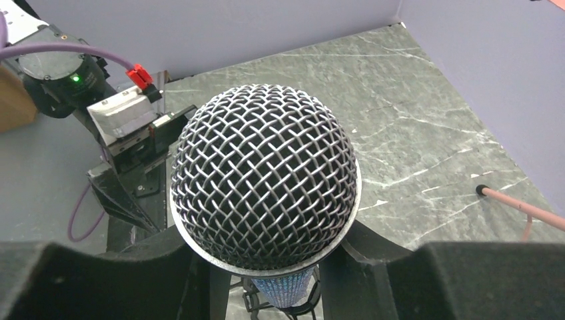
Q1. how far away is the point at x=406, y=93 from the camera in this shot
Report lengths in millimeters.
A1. 695

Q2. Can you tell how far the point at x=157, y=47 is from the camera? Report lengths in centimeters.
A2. 76.3

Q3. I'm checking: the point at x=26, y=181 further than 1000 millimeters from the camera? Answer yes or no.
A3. no

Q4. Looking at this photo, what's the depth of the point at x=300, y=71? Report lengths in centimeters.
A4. 77.3

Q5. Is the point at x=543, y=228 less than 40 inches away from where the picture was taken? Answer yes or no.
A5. yes

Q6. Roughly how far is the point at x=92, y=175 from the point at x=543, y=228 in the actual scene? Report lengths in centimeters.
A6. 68.1

